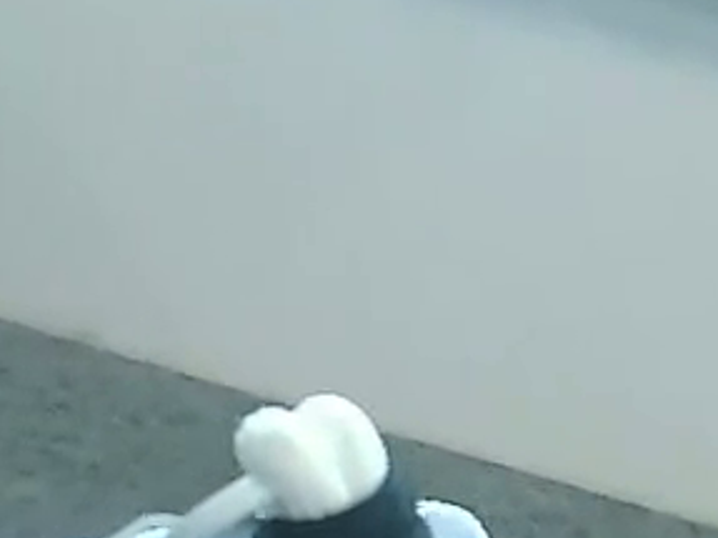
1. Roughly how far is the spot at pixel (261, 33) from the spot at pixel (133, 143) in the actual scene? [metres]
0.083
2. Roughly how far is the spot at pixel (203, 138) from the spot at pixel (173, 38) in the actual scene? [metres]
0.046
3. Roughly how far is the spot at pixel (33, 263) from the spot at pixel (223, 238) in the actual scene? [metres]
0.101
4. Along the viewing direction, how far away is the spot at pixel (261, 33)? [metres]
0.523
5. So how far away from us is the spot at pixel (441, 349) in this picture? [metres]
0.564
6. How far into the scene is the spot at pixel (33, 263), counting from the camera? [metres]
0.588
7. What's the distance from my viewpoint to the spot at pixel (133, 143)? [metres]
0.553
